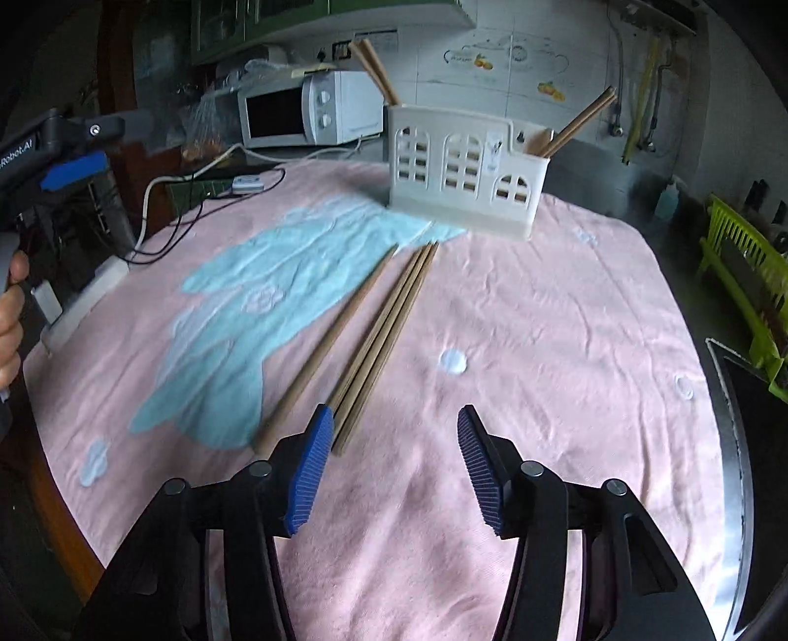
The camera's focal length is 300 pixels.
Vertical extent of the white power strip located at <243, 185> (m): 0.025
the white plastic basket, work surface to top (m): 0.134
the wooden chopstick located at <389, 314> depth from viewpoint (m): 0.237
